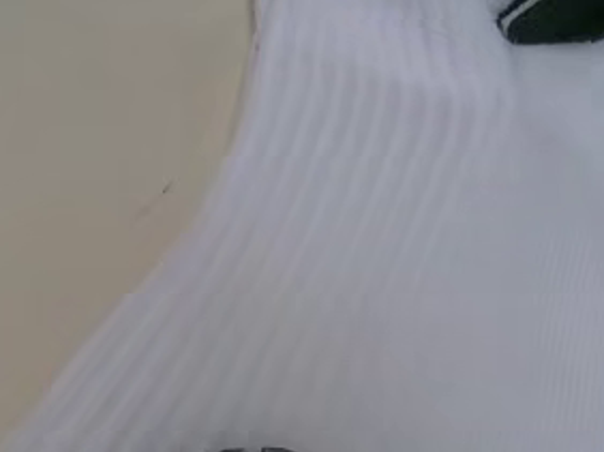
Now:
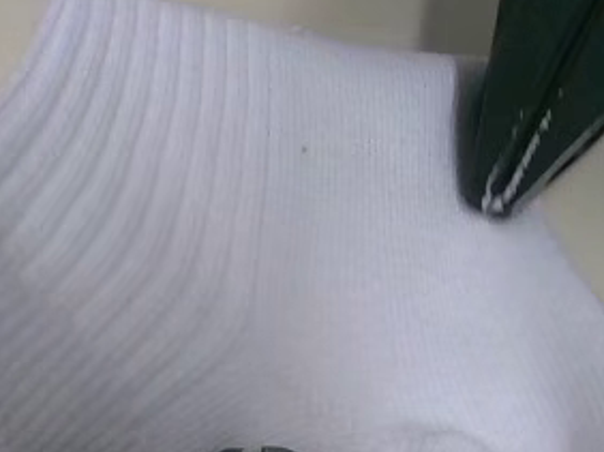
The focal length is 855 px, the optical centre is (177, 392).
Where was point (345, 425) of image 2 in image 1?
out of view
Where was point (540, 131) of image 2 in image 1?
moved
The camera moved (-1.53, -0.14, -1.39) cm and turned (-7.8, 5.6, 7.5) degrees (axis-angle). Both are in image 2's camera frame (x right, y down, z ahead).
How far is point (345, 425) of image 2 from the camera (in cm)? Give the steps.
Match in image 1: out of view, so can't triangulate
Depth by eye ≈ 10.3 cm
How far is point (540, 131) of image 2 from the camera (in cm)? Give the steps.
Match in image 1: it moved, so can't triangulate
Depth by eye ≈ 11.6 cm
